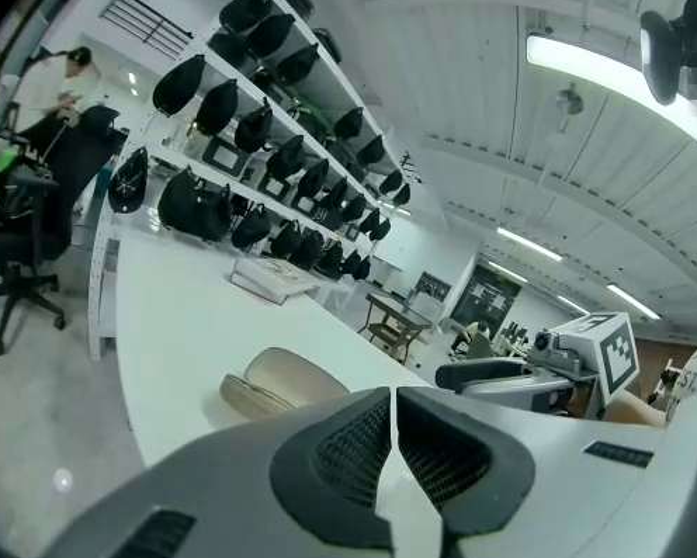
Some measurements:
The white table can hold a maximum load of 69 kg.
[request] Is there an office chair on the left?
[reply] Yes, a black office chair is on the left.
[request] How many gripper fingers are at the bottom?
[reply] Two
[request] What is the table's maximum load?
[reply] 69 kg
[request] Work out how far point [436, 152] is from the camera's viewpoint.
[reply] 259.6 cm.
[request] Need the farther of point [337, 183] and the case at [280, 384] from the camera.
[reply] Point [337, 183].
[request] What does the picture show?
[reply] A wide-angle view of a bright workshop, with a gripper over a white table, a tan case and a book on it, and shelves lined with dark caps or bags.
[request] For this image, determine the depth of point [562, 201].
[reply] 180.8 cm.
